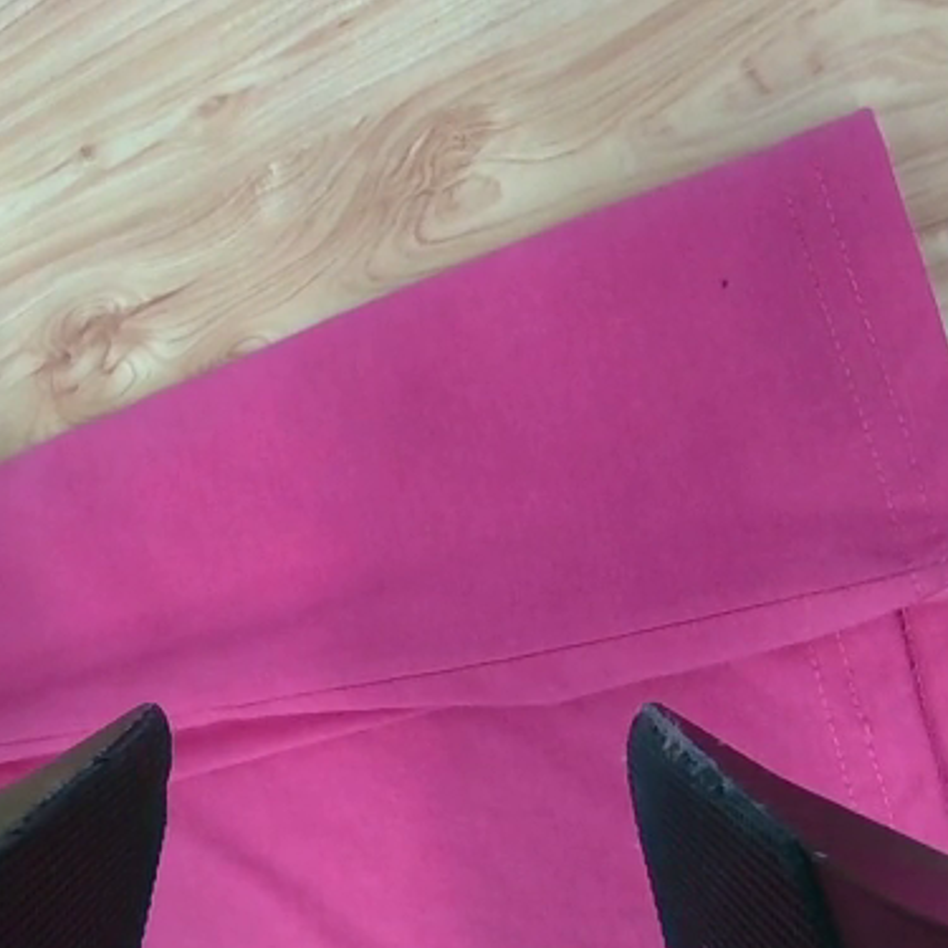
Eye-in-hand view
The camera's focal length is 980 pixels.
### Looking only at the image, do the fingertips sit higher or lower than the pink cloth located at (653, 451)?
Lower

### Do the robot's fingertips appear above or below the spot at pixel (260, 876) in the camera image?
Above

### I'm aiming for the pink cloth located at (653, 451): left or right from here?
Right

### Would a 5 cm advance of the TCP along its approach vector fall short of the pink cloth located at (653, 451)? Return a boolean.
True

